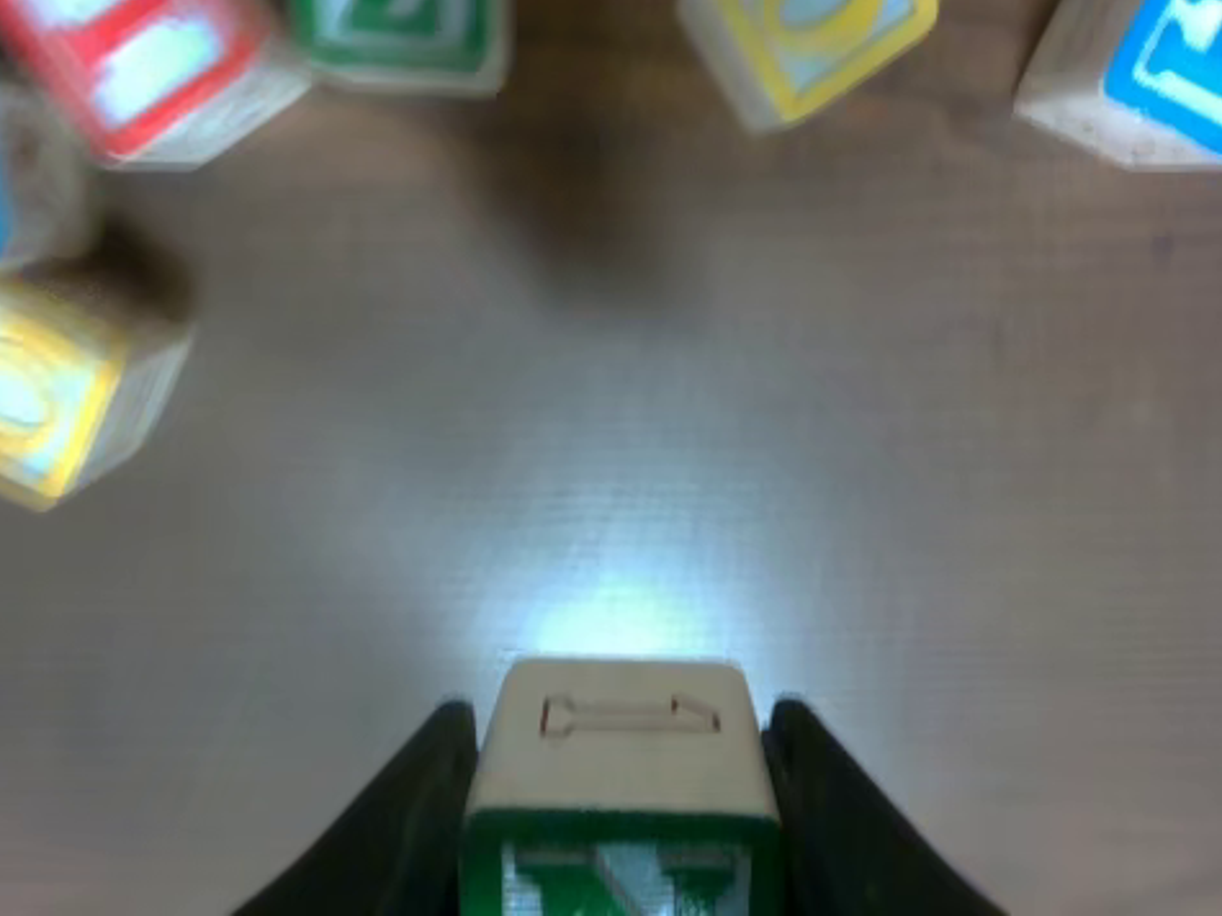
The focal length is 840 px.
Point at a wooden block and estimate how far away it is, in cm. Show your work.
Position in the image: (389, 39)
Endpoints: (297, 42), (508, 42)
Apparent span = 508 - 297 = 211 px
Actual span ≈ 3.4 cm
Depth = focal length × actual span / apparent span = 840 × 3.4 / 211 = 13.5 cm
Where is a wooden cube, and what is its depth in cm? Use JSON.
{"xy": [47, 358], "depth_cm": 14.8}
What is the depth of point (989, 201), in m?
0.17
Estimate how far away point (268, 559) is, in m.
0.20
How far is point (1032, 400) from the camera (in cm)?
18.6
